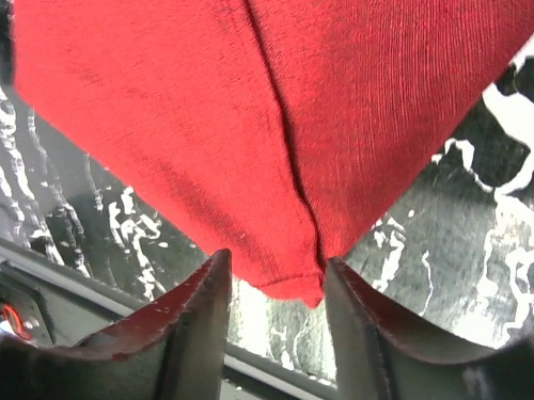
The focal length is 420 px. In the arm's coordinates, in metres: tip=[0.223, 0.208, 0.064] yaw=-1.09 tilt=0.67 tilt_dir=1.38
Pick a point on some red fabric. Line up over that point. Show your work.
Red fabric: pixel (268, 92)
Spot straight below the gripper: (324, 217)
Error right in the image ≈ -0.028 m
Error up in the image ≈ 0.050 m
Image right, in the arm's axes = (cos(yaw), sin(yaw)) = (cos(-1.09), sin(-1.09)) = (0.462, -0.887)
Image up, in the arm's axes = (-sin(yaw), cos(yaw)) = (0.887, 0.462)
Move = error right · image right + error up · image up = -0.028 · (0.462, -0.887) + 0.050 · (0.887, 0.462) = (0.031, 0.048) m
Target = tip + move = (0.223, 0.208) + (0.031, 0.048) = (0.254, 0.256) m
Distance to move = √(0.031² + 0.048²) = 0.057 m
Lined up before moving (within 0.02 m)? 0.057 ≥ 0.02, so no
